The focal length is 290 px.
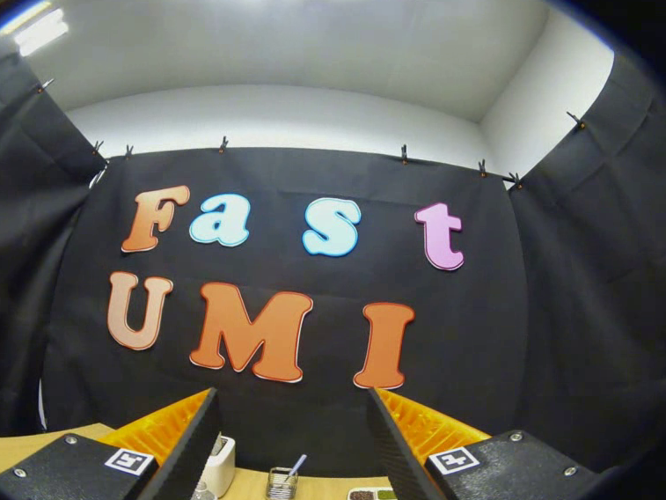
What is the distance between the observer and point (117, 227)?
3.085ft

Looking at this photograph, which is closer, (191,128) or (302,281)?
(302,281)

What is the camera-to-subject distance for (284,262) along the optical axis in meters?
0.85

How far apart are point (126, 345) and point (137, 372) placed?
0.11 meters

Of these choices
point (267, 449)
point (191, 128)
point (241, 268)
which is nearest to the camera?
point (267, 449)

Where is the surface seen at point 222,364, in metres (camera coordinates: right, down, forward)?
(-0.302, 0.364, 0.698)

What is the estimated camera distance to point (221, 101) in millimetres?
1875

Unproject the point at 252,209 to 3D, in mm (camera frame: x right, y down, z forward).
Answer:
(-274, -165, 959)

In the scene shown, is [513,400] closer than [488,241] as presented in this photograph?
Yes

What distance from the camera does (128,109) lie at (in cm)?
183.7

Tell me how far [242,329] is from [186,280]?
26.6 cm

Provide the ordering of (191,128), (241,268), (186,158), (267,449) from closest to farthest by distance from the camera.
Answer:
(267,449)
(241,268)
(186,158)
(191,128)

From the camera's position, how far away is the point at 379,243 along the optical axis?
89.7 cm

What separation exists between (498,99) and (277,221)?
7.679ft

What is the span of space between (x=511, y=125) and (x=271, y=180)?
6.403 ft

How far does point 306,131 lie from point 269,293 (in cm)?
144.0

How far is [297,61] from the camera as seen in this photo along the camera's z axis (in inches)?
70.61

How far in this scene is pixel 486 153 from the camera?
1944 mm

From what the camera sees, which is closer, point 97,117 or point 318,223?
point 318,223

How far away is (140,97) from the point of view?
6.338ft

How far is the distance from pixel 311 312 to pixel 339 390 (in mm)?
261

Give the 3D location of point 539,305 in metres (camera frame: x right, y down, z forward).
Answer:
(0.698, 0.188, 0.762)

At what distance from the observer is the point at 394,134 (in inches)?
74.03
